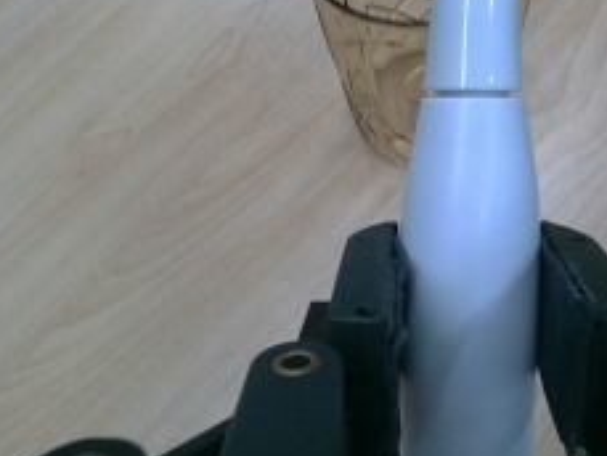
The straight-line distance between the toothbrush located at (470,250) and the mug located at (380,54) is 11.3 cm.
The straight-line distance between the point at (401,11) and the point at (544,324) is 20.4 cm.
The straight-line distance between the point at (534,11) and the point at (33,250) is 26.7 cm.
The straight-line distance between the point at (155,136) and the point at (234,393) is 13.2 cm.
Between the mug located at (380,54) and the point at (33,250), the nearer to the camera turns out to be the mug located at (380,54).
Between the point at (401,11) and the toothbrush located at (470,250), the one more in the foreground is the toothbrush located at (470,250).
